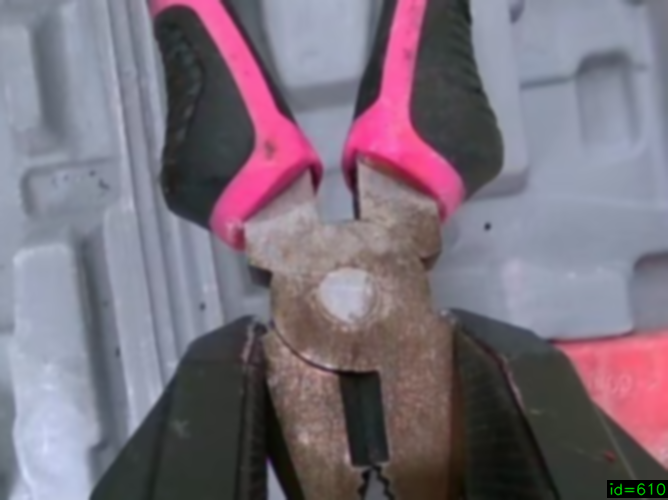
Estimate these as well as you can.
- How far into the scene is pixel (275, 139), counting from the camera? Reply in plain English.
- About 4 in.
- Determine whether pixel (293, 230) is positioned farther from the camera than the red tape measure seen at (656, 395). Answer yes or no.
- no
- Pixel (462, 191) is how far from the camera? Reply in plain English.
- It's about 4 in away.
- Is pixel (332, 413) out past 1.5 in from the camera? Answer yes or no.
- yes
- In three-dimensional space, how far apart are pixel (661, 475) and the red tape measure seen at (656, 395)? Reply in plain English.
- About 4 in, straight-line.
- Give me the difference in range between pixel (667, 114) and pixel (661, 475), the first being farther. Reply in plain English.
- My estimate is 4 in.
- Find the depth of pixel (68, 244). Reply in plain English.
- Looks like 6 in.
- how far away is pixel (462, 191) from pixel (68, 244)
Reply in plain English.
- 4 in or so.
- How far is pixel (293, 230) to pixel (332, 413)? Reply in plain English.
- I get 1 in.
